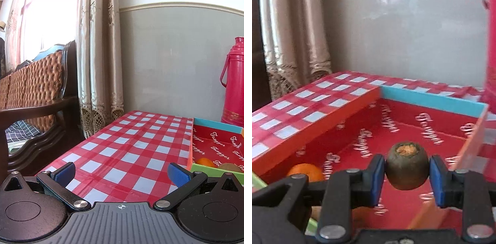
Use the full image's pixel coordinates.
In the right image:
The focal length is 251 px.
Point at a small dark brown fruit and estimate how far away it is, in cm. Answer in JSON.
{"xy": [407, 166], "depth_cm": 11.6}
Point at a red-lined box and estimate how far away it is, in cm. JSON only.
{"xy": [430, 105], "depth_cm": 34.9}
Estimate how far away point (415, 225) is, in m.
0.147
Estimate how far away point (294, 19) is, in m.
0.628
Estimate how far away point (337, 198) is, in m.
0.073
